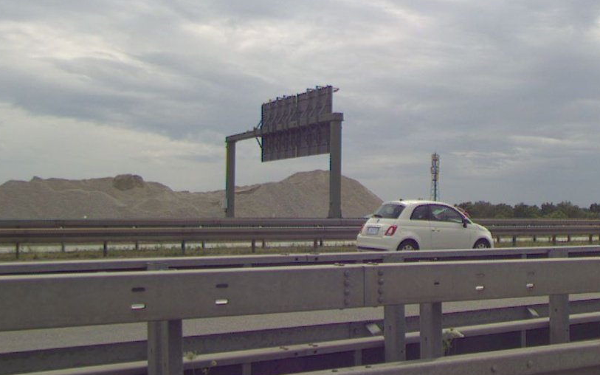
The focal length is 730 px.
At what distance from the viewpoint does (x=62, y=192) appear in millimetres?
78986

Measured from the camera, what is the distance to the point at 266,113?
52.7 meters

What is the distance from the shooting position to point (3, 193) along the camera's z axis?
7765 cm

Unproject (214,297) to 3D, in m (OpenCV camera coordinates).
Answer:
(-0.34, 0.42, 2.95)

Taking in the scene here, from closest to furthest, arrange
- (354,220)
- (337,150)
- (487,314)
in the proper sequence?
(487,314)
(354,220)
(337,150)

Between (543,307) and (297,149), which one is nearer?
(543,307)

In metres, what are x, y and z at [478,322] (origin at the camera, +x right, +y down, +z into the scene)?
(1.14, 0.83, 4.55)

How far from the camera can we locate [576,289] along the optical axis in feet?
12.6

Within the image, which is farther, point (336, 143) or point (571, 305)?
point (336, 143)

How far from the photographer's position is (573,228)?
26.2m

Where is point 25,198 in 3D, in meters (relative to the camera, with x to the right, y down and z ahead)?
(-27.84, 1.15, 77.22)

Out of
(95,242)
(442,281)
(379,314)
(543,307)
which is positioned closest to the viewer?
(442,281)

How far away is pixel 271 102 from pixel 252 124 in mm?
2329

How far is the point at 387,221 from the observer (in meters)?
16.2

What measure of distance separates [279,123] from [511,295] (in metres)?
46.3

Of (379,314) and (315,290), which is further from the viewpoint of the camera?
(379,314)

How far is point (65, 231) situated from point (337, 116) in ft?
90.7

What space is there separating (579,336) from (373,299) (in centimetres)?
247

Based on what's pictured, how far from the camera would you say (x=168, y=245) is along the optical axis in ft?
62.6

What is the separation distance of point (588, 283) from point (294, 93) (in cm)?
4599

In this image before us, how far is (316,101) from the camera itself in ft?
153

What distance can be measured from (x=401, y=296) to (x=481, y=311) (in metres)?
1.77

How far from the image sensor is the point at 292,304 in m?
3.12
